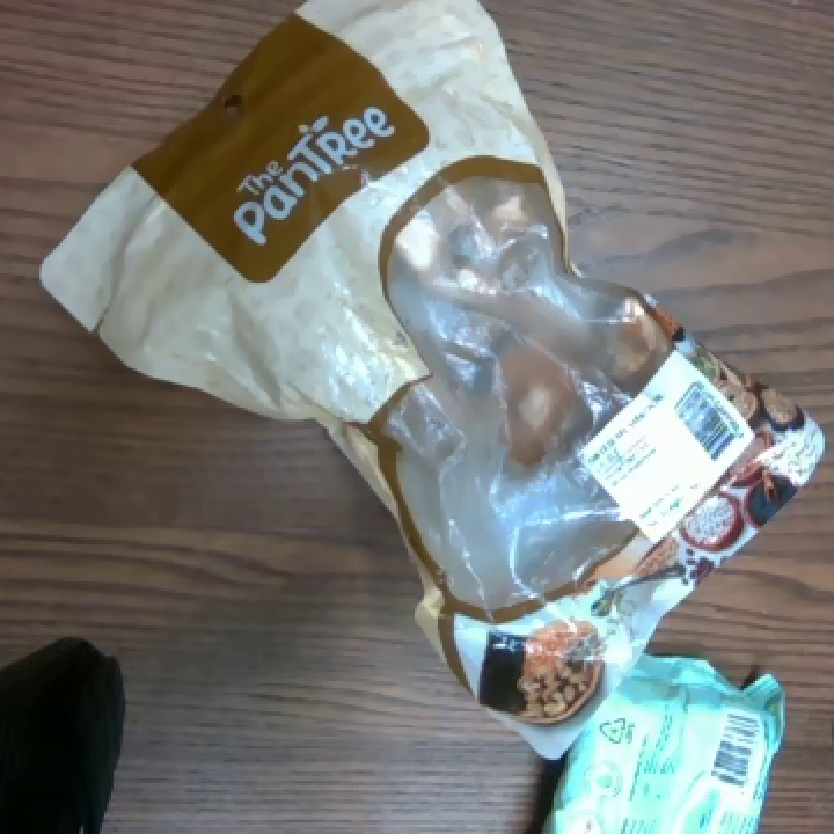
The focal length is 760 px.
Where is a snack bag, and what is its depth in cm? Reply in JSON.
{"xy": [313, 265], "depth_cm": 19.8}
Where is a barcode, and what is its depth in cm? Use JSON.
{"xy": [714, 427], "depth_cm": 23.6}
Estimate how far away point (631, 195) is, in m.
0.263
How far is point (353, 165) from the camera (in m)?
0.202
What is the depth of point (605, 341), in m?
0.237
